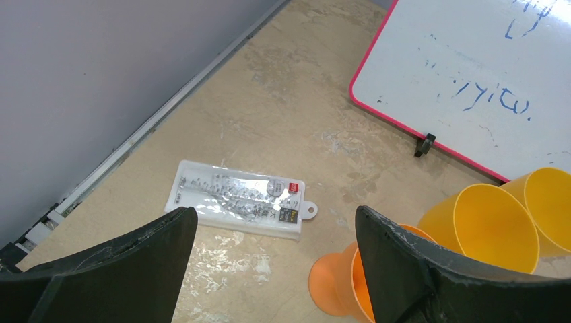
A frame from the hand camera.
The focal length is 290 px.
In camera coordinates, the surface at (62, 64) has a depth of 288 millimeters.
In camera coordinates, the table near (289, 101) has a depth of 464 millimeters.
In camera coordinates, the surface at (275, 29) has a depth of 522 millimeters.
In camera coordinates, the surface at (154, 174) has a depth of 382 millimeters.
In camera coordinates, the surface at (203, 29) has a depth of 449 millimeters.
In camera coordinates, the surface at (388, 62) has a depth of 424 millimeters.
